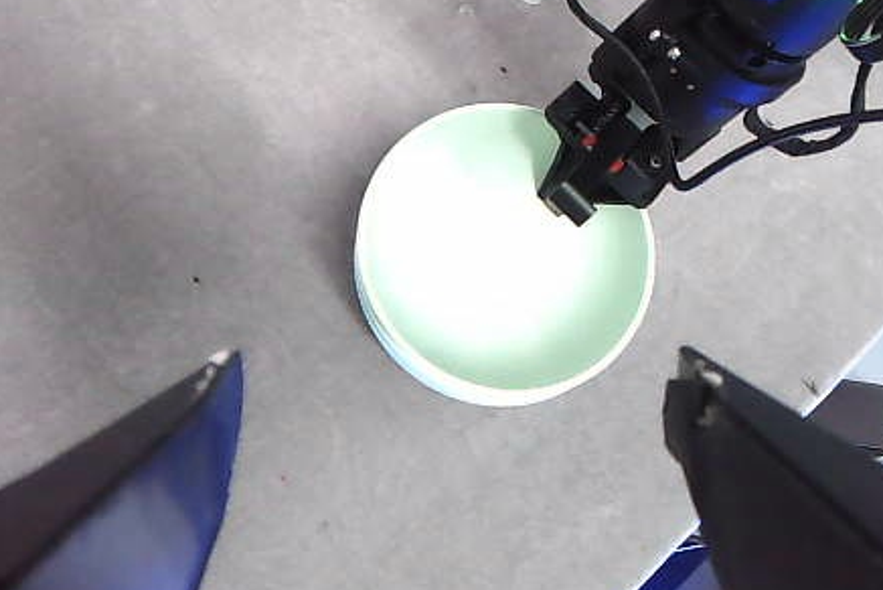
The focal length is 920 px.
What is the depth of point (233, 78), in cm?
52.9
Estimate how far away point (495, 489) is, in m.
0.450
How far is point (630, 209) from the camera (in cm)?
45.0
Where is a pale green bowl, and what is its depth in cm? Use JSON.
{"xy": [505, 305], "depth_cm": 47.2}
